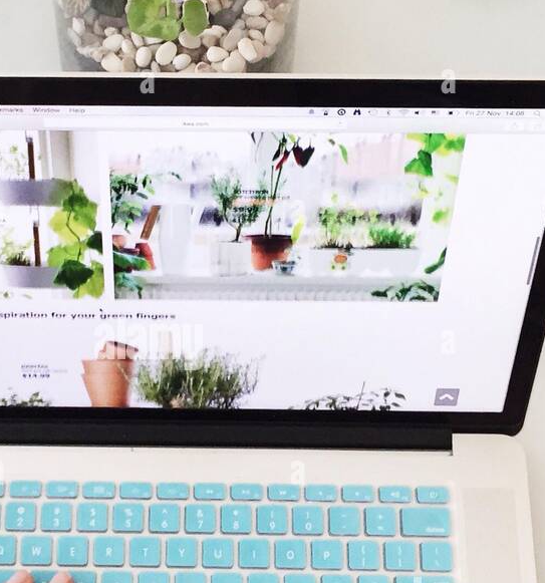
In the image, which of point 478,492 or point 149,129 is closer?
point 149,129

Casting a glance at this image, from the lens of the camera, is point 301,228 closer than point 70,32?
Yes

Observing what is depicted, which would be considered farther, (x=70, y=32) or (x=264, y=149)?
(x=70, y=32)

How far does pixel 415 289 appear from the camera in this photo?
764 mm

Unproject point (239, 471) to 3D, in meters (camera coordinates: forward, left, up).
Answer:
(0.83, 0.02, -0.12)

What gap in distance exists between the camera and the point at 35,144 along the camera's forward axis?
0.69 m

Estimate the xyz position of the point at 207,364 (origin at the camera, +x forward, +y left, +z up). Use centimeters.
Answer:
(80, 4, -5)

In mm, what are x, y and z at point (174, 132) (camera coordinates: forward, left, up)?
(685, 52, 83)

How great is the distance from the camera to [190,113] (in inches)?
26.6

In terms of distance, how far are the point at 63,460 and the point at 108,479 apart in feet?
0.11

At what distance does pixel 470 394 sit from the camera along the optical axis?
825 millimetres

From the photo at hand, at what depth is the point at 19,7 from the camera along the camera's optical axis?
0.97 meters

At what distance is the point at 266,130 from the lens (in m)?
0.69

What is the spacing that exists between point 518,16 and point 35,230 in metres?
0.46

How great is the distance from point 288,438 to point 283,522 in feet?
0.18

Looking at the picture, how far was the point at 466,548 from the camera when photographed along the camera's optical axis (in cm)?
82

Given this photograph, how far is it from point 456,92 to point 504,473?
0.28 metres

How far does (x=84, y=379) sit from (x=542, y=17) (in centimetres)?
46

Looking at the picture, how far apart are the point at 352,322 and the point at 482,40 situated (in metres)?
0.32

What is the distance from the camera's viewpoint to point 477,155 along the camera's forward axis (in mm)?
704

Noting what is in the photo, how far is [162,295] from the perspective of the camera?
0.76 metres
